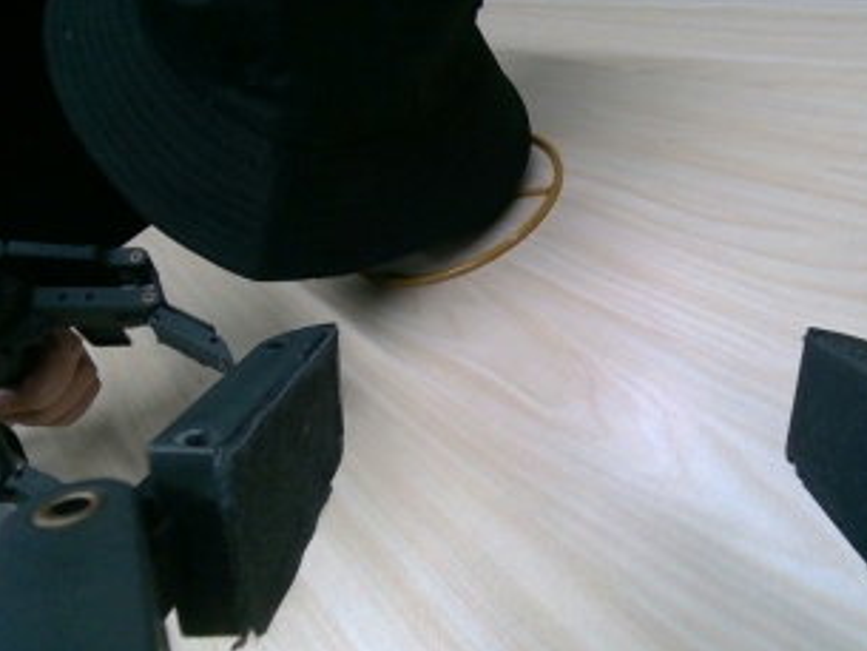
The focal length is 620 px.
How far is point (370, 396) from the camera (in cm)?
32.7
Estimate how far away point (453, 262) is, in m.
0.38
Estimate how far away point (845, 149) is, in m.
0.33
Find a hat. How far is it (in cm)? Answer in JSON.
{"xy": [294, 106], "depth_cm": 26.8}
